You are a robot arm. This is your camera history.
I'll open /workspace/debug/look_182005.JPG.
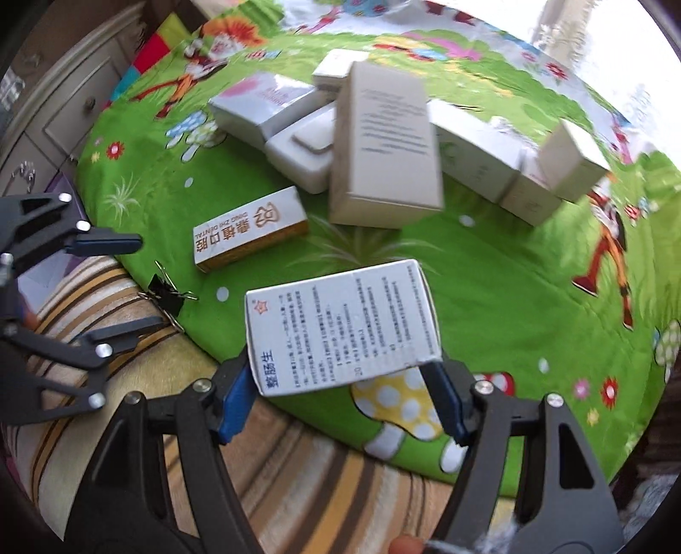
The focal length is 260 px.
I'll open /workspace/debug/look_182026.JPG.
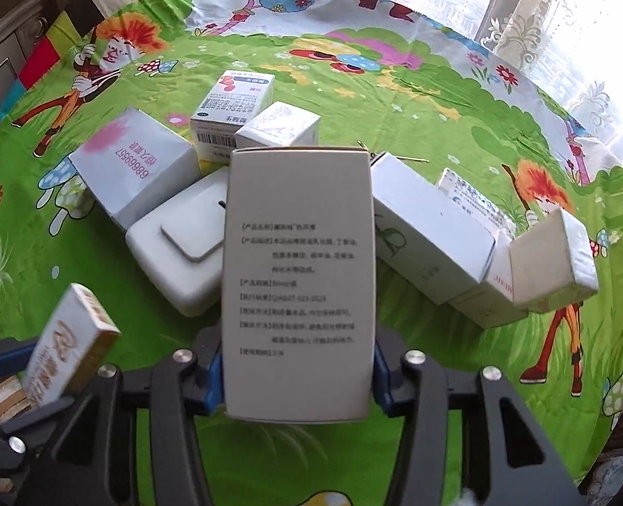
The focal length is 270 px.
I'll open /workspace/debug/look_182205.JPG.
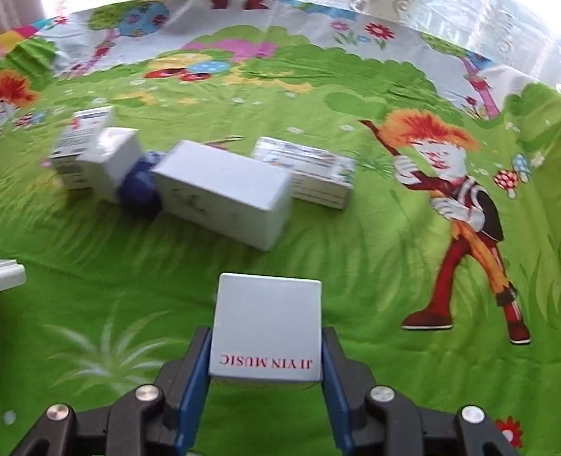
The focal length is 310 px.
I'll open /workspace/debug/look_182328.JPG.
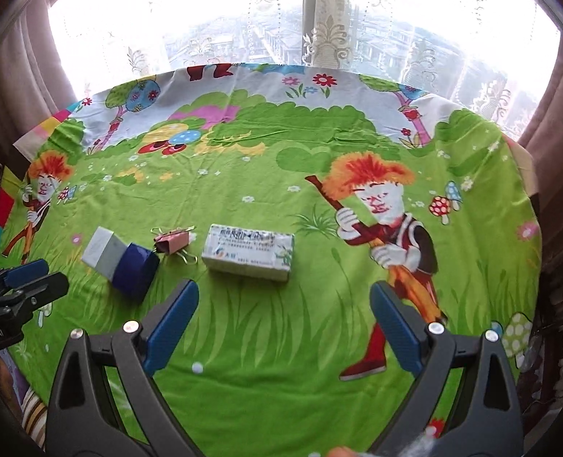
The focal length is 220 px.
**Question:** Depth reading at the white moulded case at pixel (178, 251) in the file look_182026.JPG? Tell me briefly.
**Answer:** Depth: 0.122 m.

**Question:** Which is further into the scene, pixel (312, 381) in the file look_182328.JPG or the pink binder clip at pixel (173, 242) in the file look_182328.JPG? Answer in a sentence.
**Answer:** The pink binder clip at pixel (173, 242) in the file look_182328.JPG is farther.

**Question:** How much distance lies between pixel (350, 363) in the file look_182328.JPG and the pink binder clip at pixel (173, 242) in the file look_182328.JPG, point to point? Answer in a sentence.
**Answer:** The distance is about 0.180 m.

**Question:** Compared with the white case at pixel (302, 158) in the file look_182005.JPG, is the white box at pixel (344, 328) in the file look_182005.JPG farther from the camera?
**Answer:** No

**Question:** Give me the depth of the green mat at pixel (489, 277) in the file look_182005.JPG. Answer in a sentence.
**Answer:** It's 0.159 m away.

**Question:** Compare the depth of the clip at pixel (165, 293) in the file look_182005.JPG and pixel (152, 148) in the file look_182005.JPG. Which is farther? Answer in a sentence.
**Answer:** Pixel (152, 148) in the file look_182005.JPG sits farther back.

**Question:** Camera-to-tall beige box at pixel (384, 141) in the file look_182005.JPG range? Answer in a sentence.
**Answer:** That's 0.120 m.

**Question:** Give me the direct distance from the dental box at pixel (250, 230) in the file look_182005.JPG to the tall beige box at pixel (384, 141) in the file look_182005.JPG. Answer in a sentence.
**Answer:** My estimate is 0.096 m.

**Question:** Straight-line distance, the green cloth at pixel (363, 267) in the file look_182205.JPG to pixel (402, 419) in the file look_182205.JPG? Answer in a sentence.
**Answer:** They're about 0.144 m apart.

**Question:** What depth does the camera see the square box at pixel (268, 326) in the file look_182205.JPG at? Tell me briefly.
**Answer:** Approximately 0.108 m.

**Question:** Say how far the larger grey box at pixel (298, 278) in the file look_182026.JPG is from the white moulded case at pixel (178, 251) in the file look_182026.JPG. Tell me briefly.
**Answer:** Straight line: 0.074 m.

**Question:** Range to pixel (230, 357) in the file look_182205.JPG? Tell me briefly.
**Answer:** Estimated at 0.099 m.

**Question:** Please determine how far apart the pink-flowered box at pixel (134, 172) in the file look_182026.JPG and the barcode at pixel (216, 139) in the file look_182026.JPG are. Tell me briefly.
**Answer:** approx 0.056 m

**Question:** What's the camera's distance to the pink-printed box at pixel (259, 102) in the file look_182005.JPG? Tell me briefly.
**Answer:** Roughly 0.180 m from the viewpoint.

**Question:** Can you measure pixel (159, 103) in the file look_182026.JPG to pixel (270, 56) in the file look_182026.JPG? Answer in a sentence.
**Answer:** I'd say 0.141 m.

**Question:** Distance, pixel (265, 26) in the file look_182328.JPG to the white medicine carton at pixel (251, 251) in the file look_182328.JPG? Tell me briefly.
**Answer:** Approximately 0.453 m.

